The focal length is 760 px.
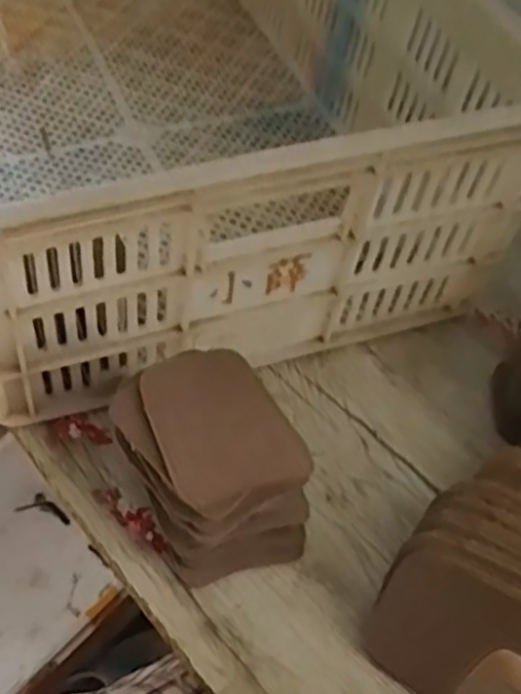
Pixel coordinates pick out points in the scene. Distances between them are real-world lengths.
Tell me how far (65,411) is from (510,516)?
305 millimetres

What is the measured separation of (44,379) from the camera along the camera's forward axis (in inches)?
20.76

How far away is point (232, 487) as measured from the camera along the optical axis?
1.433 ft

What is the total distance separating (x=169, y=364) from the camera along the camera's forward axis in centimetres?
50.6

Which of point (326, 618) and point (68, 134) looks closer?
point (326, 618)

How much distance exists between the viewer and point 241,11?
98.0 cm

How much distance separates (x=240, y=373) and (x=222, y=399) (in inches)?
0.91

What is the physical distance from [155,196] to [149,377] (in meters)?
0.118

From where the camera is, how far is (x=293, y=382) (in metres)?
0.601

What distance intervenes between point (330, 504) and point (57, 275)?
0.239 m

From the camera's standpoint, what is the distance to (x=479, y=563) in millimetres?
426

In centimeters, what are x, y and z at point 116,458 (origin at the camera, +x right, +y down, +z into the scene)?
(-10.2, 8.0, 52.2)

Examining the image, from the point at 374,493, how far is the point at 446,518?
9.7cm

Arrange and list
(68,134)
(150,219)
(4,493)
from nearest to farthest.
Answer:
(150,219) < (68,134) < (4,493)

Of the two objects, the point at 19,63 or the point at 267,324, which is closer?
the point at 267,324

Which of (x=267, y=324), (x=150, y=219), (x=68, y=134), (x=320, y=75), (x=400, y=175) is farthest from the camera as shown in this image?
(x=320, y=75)

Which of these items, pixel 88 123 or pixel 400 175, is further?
pixel 88 123

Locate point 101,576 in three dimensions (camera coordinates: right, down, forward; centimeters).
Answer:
(-22.3, 32.5, 101.9)

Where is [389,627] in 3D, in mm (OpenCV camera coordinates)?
(77, 168, 445)

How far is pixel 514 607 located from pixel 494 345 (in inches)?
11.53

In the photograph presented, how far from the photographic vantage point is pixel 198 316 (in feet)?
1.772

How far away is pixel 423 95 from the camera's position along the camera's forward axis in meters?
0.694

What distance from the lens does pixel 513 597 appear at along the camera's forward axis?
0.413 metres
